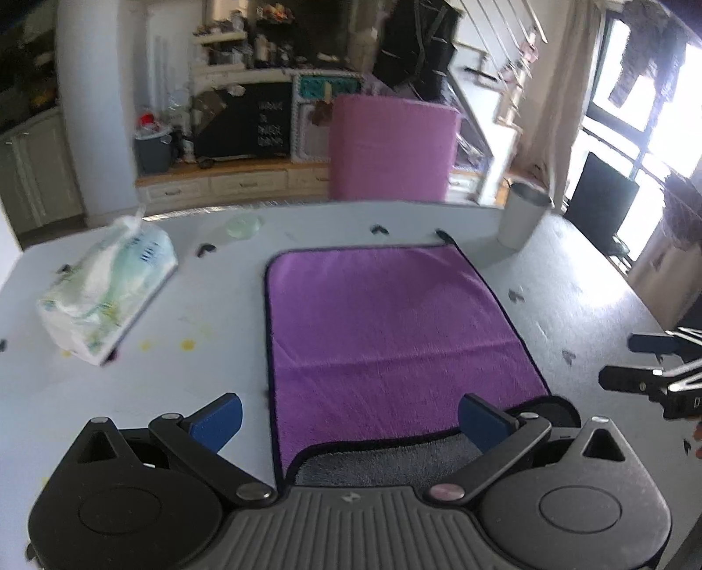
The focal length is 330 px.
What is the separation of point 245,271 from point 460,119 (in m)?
1.87

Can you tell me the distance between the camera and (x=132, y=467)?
0.199 feet

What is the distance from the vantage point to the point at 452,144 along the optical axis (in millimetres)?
1708

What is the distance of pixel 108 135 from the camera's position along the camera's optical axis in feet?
4.25

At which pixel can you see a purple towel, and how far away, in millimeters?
(386, 333), 346 millimeters

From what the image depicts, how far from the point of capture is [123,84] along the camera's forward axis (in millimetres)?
1147

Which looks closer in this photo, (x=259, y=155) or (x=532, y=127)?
(x=259, y=155)

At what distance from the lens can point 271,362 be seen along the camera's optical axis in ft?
1.00

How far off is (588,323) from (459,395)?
0.29 meters

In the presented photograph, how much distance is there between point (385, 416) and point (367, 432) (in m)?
0.02

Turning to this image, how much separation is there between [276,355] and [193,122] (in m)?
1.91

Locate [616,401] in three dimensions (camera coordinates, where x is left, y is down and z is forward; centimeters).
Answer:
(-34.9, 10.8, 31.3)

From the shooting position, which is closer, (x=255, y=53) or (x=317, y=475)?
(x=317, y=475)

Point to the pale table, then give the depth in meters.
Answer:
[210,307], 0.347 meters

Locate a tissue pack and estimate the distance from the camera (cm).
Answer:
(105, 293), 26.5 cm

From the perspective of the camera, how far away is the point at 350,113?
1439 mm

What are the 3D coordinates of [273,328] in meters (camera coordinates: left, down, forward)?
(0.080, 0.009, 0.333)

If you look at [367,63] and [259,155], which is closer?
[367,63]

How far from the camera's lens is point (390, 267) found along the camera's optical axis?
0.42 metres

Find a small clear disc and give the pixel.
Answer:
(244, 226)

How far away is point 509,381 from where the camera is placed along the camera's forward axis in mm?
320
